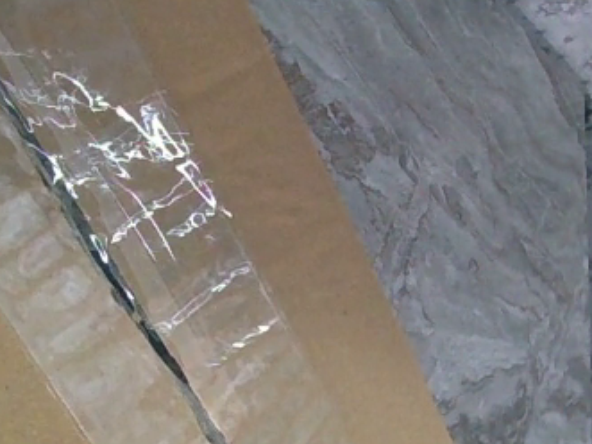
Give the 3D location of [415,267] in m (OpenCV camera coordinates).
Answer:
(0.084, 0.032, 0.486)

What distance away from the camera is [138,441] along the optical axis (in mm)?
123

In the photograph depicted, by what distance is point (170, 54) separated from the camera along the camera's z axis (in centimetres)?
14.3

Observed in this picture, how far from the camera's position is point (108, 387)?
121 mm

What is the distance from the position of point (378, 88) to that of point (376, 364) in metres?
0.340

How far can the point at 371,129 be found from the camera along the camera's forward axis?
47.4cm

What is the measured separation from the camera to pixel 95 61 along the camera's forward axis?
0.130 metres

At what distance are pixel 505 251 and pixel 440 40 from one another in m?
0.183

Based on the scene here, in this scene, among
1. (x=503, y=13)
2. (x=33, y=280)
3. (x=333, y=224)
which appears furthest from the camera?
(x=503, y=13)

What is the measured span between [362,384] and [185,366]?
5.3cm

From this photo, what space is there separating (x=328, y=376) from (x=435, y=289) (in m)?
0.352

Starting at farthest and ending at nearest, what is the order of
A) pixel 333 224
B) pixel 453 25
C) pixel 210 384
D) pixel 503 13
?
pixel 503 13
pixel 453 25
pixel 333 224
pixel 210 384

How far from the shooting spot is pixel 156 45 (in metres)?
0.141

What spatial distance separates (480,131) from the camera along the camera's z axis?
0.587 meters

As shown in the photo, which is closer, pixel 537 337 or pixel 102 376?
pixel 102 376

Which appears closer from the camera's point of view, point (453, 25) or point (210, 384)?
point (210, 384)

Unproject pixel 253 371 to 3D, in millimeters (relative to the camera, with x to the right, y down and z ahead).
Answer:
(-9, 31, 144)

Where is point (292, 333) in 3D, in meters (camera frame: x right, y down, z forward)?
(-0.001, 0.025, 0.154)

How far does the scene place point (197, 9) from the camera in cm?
15.0

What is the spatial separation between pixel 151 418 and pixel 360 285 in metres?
0.068

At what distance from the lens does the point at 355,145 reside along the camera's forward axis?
0.458 metres

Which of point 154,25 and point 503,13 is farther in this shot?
point 503,13

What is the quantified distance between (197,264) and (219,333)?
14mm
